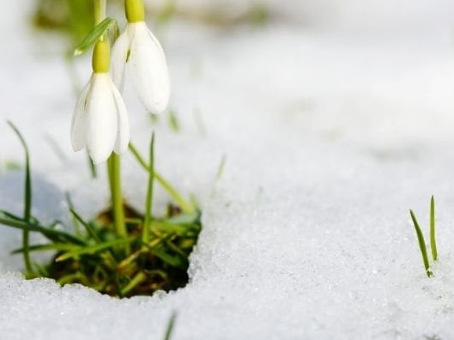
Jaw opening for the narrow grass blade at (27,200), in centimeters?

About 0.2 cm

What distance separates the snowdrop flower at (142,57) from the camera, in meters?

About 0.354 m

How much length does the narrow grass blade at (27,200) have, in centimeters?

About 4.6 cm

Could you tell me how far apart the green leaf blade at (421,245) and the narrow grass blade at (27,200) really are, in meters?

About 0.119 m

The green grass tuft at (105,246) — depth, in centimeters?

About 39.1 cm

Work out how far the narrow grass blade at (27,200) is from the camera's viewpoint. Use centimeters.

About 39.6 cm

